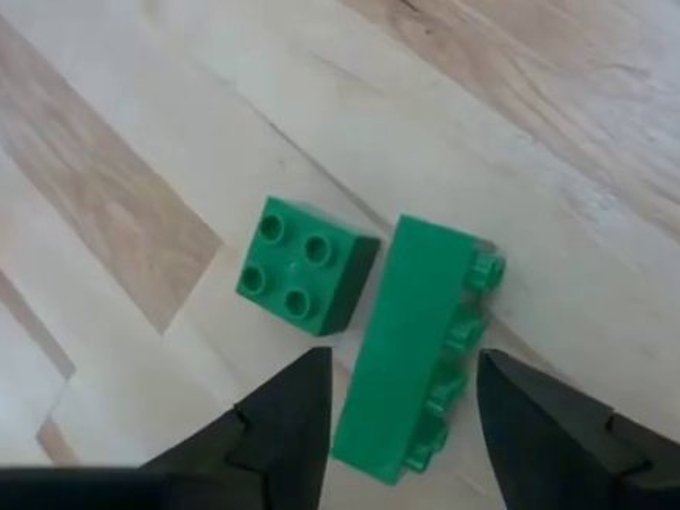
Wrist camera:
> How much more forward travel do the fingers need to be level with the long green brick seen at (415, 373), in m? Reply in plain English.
The long green brick seen at (415, 373) lies ahead of the gripper tips, along the gripper axis, by 0.010 m.
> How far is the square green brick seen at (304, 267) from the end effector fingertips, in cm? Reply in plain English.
The square green brick seen at (304, 267) is located 5.0 cm from the end effector's fingertips.
